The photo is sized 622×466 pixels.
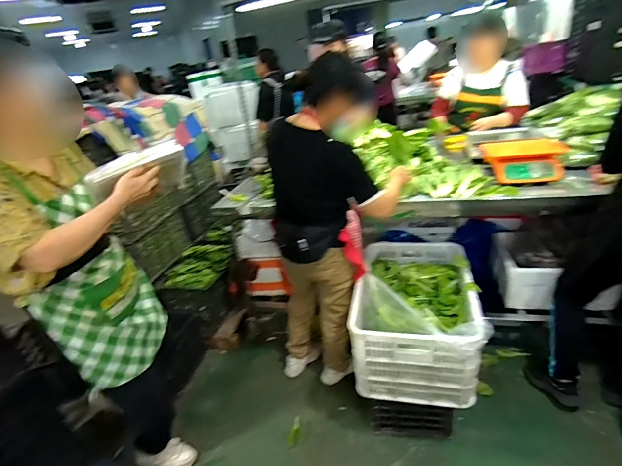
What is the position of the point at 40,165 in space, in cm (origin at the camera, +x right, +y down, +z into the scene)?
(-71.9, -17.9, 94.4)

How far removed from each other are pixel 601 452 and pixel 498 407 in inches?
15.53

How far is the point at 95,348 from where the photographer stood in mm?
1108

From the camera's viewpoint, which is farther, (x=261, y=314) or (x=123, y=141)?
(x=261, y=314)

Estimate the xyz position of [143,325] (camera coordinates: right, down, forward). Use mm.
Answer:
(-575, 317, 1221)

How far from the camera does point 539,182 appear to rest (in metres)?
1.464

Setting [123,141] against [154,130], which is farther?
[154,130]

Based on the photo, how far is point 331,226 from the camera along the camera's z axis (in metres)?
1.253

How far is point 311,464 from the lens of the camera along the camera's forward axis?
1.457 m

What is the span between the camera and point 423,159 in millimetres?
1818

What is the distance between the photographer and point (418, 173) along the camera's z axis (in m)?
1.684

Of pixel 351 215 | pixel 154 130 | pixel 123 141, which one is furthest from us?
pixel 154 130

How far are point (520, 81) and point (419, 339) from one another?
69.51 inches

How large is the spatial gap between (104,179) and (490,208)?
1.581 meters

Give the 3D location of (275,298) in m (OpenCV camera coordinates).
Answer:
(-0.195, 0.369, 1.981)

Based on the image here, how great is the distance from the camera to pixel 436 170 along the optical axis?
65.39 inches

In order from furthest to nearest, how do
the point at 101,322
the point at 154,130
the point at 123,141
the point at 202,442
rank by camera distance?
1. the point at 154,130
2. the point at 123,141
3. the point at 202,442
4. the point at 101,322

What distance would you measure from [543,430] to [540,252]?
71.0cm

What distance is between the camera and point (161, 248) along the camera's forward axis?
213.1 centimetres

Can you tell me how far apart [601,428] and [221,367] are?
1.620 meters

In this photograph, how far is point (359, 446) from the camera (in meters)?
1.443

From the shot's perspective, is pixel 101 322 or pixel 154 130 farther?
pixel 154 130

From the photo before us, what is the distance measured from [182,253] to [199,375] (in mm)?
832
